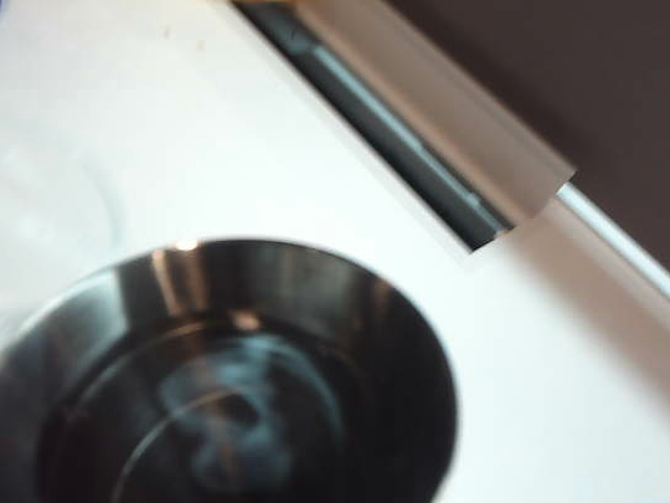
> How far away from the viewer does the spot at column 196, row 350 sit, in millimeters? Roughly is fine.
241 millimeters
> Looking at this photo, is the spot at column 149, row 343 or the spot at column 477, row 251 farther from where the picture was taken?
the spot at column 477, row 251
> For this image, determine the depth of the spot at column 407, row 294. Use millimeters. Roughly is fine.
397 millimeters
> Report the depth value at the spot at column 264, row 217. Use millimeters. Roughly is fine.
397 millimeters
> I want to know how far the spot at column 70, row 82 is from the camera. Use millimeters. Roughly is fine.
422 millimeters
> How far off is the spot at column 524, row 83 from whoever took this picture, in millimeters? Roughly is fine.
491 millimeters
